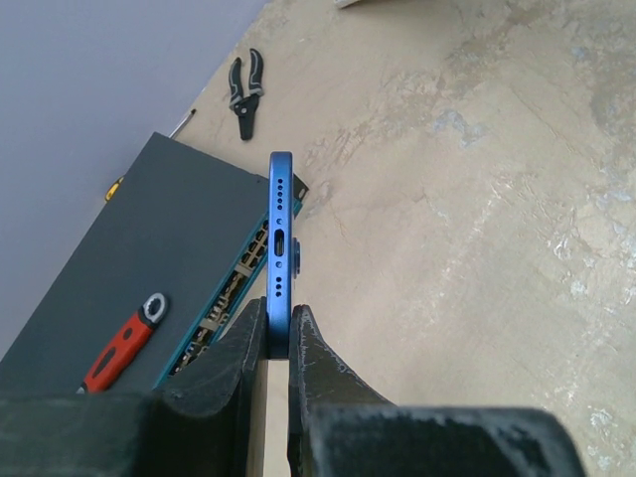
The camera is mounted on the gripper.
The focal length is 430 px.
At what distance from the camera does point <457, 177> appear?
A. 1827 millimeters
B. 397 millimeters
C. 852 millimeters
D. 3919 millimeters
B.
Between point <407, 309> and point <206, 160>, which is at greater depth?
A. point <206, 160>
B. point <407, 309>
A.
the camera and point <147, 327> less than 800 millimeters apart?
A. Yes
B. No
A.
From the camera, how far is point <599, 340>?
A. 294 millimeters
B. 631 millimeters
A.
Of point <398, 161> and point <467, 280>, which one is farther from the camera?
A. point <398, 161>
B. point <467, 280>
A.
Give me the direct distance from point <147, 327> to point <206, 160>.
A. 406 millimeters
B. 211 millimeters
B.
